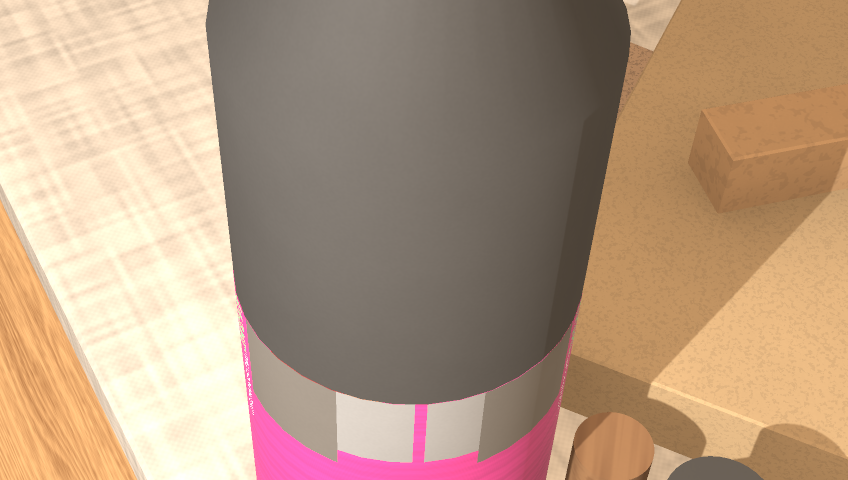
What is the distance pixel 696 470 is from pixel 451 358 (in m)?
0.094

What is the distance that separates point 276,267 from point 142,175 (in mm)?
295

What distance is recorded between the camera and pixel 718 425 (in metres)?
0.407

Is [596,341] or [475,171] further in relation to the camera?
[596,341]

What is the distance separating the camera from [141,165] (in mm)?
566

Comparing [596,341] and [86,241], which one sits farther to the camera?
[86,241]

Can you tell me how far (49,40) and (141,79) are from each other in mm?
53

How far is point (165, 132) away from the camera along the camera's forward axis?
1.904 feet

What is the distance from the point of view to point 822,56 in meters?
0.513

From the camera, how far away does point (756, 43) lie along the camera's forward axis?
517 mm

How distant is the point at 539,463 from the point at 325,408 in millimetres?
76

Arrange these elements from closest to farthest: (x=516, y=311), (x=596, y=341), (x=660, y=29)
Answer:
1. (x=516, y=311)
2. (x=596, y=341)
3. (x=660, y=29)

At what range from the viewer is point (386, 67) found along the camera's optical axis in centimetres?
23.8

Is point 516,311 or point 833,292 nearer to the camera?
point 516,311

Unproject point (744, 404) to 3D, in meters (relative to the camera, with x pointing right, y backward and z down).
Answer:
(0.098, -0.402, 0.050)

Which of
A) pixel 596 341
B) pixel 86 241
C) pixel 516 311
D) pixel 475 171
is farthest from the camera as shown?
pixel 86 241

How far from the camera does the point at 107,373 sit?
19.43 inches

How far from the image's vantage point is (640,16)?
64.6cm

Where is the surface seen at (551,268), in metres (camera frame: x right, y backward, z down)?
(0.028, -0.285, 0.006)

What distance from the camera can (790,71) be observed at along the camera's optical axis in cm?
50.7

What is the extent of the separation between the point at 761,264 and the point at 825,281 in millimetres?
21

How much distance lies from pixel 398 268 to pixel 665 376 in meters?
0.167

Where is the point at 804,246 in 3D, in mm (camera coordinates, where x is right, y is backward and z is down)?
(129, -447, 2)
